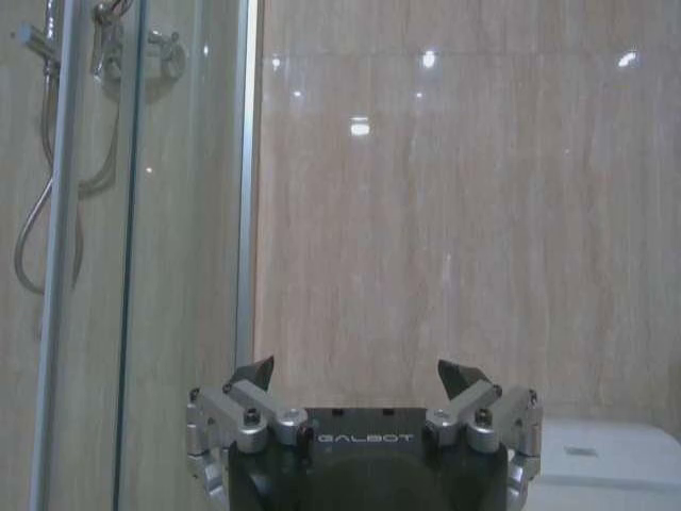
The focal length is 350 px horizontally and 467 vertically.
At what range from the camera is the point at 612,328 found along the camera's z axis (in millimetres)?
680

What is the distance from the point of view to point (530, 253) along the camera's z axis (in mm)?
718

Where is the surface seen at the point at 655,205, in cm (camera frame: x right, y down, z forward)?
(65.2, -9.4, 70.2)

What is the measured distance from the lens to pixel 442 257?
73.6cm

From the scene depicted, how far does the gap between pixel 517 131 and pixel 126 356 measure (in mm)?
796

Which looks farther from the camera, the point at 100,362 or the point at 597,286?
the point at 597,286

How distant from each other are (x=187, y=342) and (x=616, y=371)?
80.5 centimetres

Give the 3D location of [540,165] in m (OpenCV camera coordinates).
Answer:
(0.431, -0.164, 0.741)

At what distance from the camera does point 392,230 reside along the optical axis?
75.3 centimetres

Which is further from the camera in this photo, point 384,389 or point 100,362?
point 384,389

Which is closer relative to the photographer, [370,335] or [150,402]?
[150,402]

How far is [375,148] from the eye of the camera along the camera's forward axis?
0.78 m

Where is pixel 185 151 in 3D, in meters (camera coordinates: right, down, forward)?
(-0.248, -0.135, 0.541)

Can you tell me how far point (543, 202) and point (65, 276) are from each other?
0.81 meters

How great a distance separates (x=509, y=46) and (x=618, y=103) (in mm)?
252

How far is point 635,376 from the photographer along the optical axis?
0.66m

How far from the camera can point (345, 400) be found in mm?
713

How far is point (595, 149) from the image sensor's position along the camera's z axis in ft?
2.40

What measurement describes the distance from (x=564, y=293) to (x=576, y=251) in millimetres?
72

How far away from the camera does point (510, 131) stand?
759mm

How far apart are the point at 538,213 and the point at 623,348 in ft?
0.83
